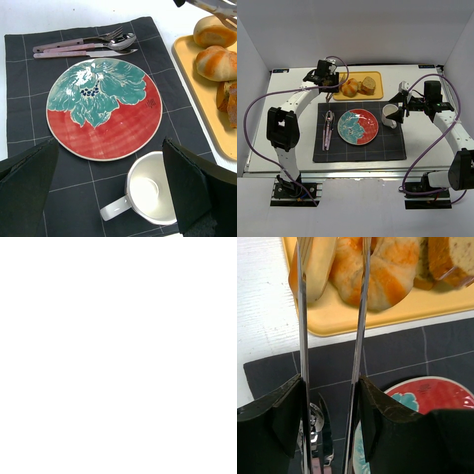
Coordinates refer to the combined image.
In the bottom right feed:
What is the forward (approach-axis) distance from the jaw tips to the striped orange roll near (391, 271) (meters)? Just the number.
0.124
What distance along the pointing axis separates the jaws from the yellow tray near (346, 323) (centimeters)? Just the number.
13.0
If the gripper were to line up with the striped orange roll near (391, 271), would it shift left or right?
right
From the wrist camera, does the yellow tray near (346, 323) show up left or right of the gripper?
right
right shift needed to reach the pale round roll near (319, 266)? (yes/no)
no
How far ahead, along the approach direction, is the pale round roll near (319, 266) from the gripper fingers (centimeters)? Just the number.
10.9
